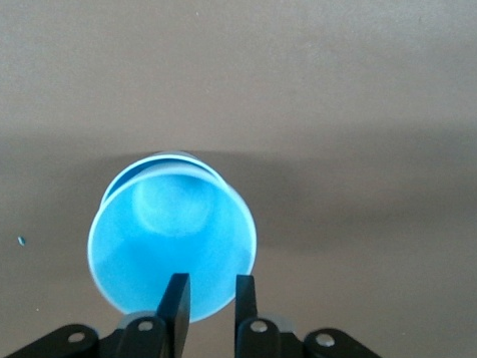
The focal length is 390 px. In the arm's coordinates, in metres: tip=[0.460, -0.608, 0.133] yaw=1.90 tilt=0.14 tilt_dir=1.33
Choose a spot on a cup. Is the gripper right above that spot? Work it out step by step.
Cup: pixel (172, 235)
Spot straight below the gripper: (203, 232)
Offset right in the image: about -0.022 m
Offset up in the image: about -0.004 m
Image right, in the arm's axes = (cos(yaw), sin(yaw)) = (cos(1.90), sin(1.90)) = (-0.323, 0.946)
Image up, in the arm's axes = (-sin(yaw), cos(yaw)) = (-0.946, -0.323)
Move = offset right * image right + offset up * image up = -0.022 * (-0.323, 0.946) + (-0.004) * (-0.946, -0.323) = (0.011, -0.020) m
Goal = tip + move = (0.460, -0.608) + (0.011, -0.020) = (0.471, -0.628) m
Length of the move = sqrt(0.011^2 + (-0.020)^2) = 0.023 m
Lined up (within 0.02 m)? 0.023 >= 0.02, so no
